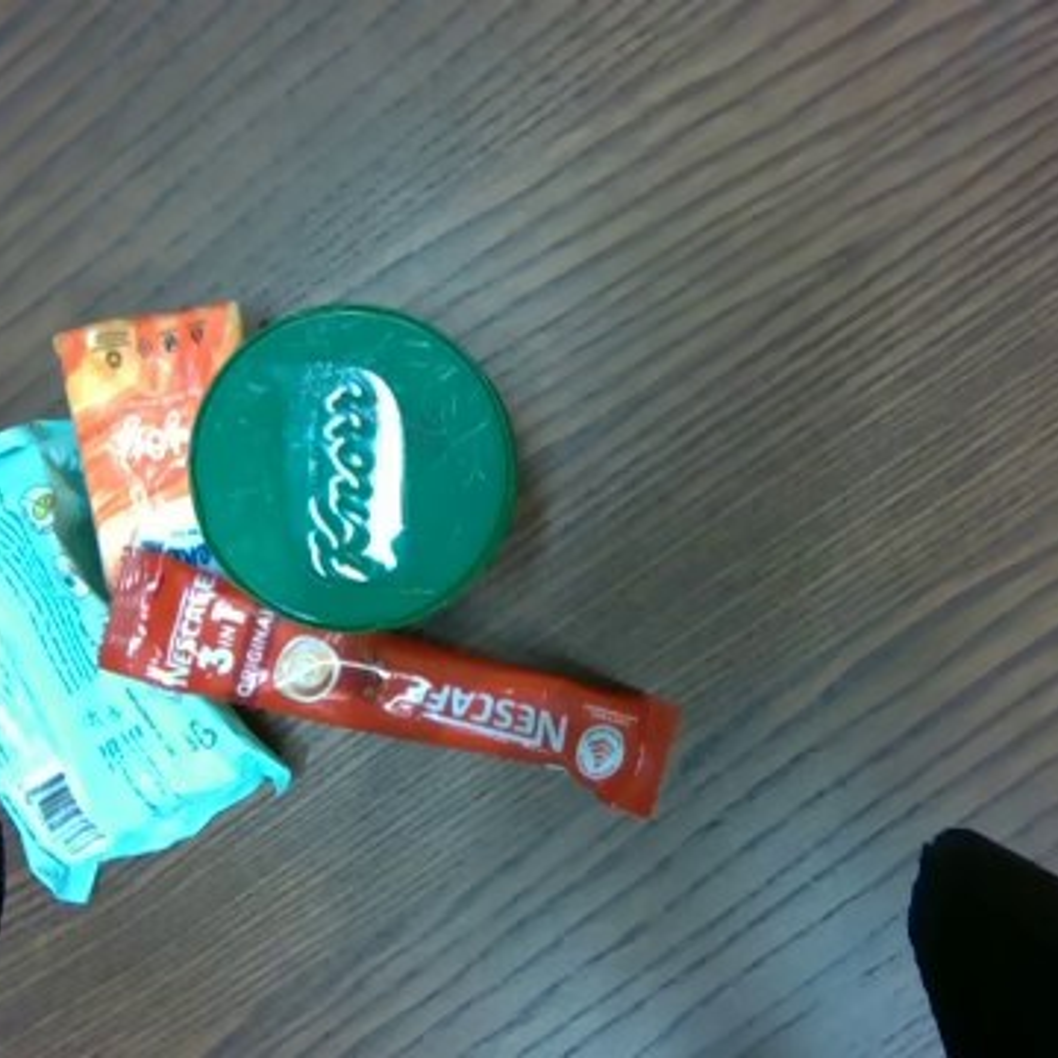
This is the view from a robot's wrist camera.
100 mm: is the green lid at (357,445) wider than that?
No.
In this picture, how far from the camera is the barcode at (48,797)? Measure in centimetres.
Approx. 26.2 cm.
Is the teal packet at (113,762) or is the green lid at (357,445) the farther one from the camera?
The teal packet.
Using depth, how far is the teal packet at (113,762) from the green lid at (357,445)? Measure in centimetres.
Approx. 13.0 cm.
